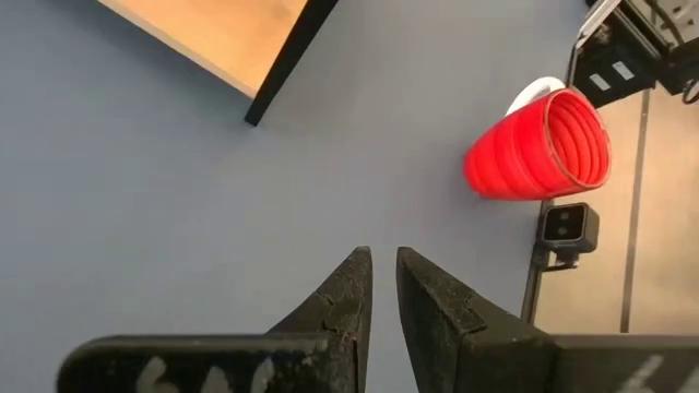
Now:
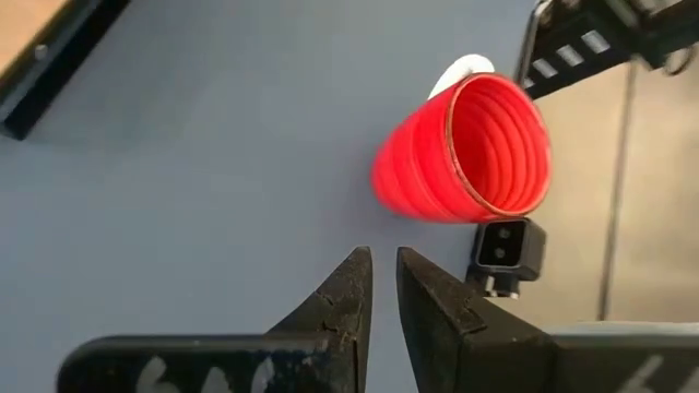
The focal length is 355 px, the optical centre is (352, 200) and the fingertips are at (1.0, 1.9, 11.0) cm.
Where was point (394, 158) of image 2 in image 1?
[494, 148]
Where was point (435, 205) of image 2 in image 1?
[529, 182]
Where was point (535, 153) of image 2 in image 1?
[599, 147]
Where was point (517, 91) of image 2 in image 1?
[586, 102]
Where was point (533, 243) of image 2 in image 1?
[591, 221]
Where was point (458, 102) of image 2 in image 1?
[549, 107]
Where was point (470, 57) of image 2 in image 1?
[546, 79]
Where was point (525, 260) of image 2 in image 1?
[586, 234]
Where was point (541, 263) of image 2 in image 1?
[597, 238]
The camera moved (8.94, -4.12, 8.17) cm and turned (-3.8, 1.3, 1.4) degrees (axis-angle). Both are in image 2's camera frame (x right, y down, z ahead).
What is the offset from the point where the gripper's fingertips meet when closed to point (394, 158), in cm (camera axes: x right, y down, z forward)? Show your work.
Same point in image 1: (494, 148)
Lens distortion: small
Without the rotation = (494, 148) rotated by (3.8, -1.3, -1.4) degrees = (485, 121)
Shift in x = 485 − 394 = 91 px
Pixels from centre = 485 − 352 = 133 px
Depth = (focal length × move right − pixels from centre × move ahead) ÷ shift = (355 × 8.94 − 133 × 8.17) ÷ 91 = (3173.7 − 1086.61) ÷ 91 = 2087.09 ÷ 91 = 22.9 cm
Right of the camera = (x − centre x) × depth ÷ focal length = (394 − 352) × 22.9 ÷ 355 = 2.7 cm
Down from the camera = (y − centre y) × depth ÷ focal length = (158 − 200) × 22.9 ÷ 355 = -2.7 cm
From the fingertips = (right, down, depth) − fingertips = (2.7, -2.7, 22.9) − (1.0, 1.9, 11.0) = (1.7, -4.6, 11.9) cm
Would closing now pinch that exact spot? no
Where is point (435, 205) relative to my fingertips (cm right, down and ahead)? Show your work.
Same point in image 1: (529, 182)
Lens distortion: small
Without the rotation = (529, 182) rotated by (3.8, -1.3, -1.4) degrees = (519, 154)
Shift in x = 519 − 435 = 84 px
Pixels from centre = 519 − 352 = 167 px
Depth = (focal length × move right − pixels from centre × move ahead) ÷ shift = (355 × 8.94 − 167 × 8.17) ÷ 84 = (3173.7 − 1364.39) ÷ 84 = 1809.31 ÷ 84 = 21.5 cm
Right of the camera = (x − centre x) × depth ÷ focal length = (435 − 352) × 21.5 ÷ 355 = 5.0 cm
Down from the camera = (y − centre y) × depth ÷ focal length = (205 − 200) × 21.5 ÷ 355 = 0.3 cm
From the fingertips = (right, down, depth) − fingertips = (5.0, 0.3, 21.5) − (1.0, 1.9, 11.0) = (4.0, -1.6, 10.5) cm
Would closing now pinch that exact spot? no
